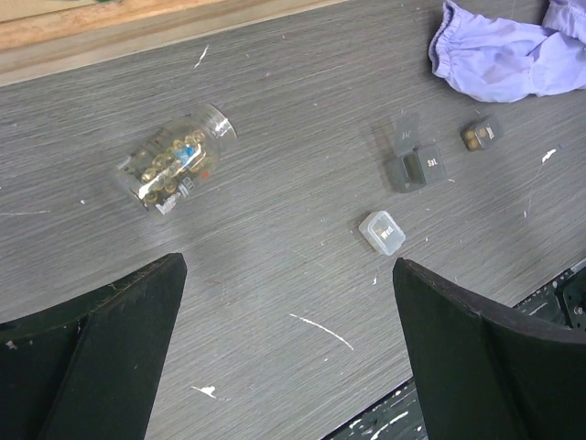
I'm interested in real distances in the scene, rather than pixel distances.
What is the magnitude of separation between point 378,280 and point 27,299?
306mm

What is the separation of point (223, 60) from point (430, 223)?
0.891 ft

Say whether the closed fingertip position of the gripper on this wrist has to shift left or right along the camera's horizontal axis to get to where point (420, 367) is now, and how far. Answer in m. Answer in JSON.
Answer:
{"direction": "right", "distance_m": 0.044}

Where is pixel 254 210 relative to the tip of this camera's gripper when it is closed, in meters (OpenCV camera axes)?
(-0.033, -0.027, 0.179)

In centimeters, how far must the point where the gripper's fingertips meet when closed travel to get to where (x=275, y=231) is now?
18.6

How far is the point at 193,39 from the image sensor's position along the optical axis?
314 millimetres

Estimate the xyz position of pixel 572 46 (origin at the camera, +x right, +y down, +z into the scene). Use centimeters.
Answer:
(36.2, -22.7, 46.0)

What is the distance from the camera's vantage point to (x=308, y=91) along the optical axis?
35.1 cm

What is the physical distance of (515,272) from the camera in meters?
0.441

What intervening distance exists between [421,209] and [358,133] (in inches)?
4.32

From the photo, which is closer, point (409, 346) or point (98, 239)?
point (409, 346)

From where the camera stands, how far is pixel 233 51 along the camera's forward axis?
12.82 inches

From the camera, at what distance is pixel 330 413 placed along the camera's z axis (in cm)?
34.8

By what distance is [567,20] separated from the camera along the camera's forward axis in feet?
1.448

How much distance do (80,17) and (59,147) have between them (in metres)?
0.095

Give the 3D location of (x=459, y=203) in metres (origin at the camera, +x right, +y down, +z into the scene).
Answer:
(0.192, -0.022, 0.412)

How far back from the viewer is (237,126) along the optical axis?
1.067 ft

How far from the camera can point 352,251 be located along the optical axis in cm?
36.2

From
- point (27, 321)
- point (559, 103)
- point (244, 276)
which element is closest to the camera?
point (27, 321)

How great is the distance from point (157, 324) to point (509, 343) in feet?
0.329

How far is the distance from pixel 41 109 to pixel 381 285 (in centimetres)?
33.8

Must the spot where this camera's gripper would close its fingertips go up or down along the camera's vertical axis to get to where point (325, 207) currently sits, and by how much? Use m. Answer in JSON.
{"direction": "up", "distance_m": 0.031}

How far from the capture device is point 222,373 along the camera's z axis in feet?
1.029

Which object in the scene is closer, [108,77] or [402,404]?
[108,77]

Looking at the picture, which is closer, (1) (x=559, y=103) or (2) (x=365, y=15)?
(2) (x=365, y=15)

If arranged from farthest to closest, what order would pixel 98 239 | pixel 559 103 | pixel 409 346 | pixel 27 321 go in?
pixel 559 103 > pixel 98 239 > pixel 409 346 > pixel 27 321

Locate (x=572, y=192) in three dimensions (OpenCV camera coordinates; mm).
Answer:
(380, -40, 482)
